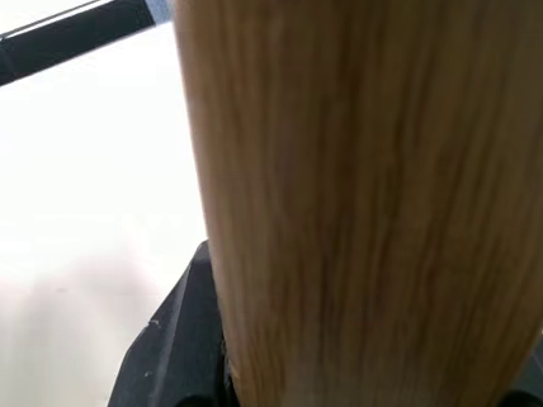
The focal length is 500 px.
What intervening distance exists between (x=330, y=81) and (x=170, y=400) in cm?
4.0

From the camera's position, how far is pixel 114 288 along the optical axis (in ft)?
0.753

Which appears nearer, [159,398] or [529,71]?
[529,71]

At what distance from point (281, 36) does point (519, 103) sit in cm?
1.9

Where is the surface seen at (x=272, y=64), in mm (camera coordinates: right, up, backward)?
(0, 11, -37)

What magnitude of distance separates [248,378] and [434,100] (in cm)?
3.8

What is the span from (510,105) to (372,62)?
1.1cm

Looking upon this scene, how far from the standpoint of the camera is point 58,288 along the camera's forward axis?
0.242 meters

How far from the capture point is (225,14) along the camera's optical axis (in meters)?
0.037

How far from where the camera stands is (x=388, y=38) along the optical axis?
3.5 cm

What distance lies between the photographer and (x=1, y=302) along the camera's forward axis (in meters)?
0.246

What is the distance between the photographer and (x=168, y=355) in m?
0.061

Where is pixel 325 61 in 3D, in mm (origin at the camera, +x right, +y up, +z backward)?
(4, 10, -37)

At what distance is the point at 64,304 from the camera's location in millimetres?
231

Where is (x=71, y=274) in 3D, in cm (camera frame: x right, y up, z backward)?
(-9.8, -3.5, -24.6)

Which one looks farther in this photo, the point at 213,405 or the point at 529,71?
the point at 213,405

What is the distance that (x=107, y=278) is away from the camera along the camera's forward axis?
0.237m

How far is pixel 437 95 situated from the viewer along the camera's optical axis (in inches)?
1.47
